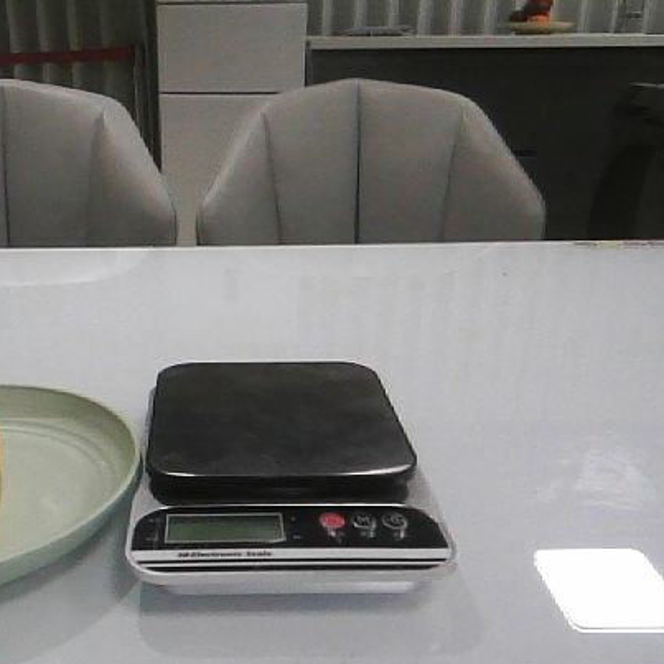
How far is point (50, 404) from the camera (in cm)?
50.1
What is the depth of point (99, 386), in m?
0.598
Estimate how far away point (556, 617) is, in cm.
35.7
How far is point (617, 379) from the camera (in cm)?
59.5
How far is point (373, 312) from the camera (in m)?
0.745
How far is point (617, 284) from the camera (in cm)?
81.6
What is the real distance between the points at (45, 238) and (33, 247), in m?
0.023
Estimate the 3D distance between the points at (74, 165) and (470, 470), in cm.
88.5
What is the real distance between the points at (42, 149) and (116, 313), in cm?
56.1
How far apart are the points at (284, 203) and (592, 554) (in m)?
0.881
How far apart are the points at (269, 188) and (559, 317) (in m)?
0.567
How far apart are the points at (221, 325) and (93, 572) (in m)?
0.368
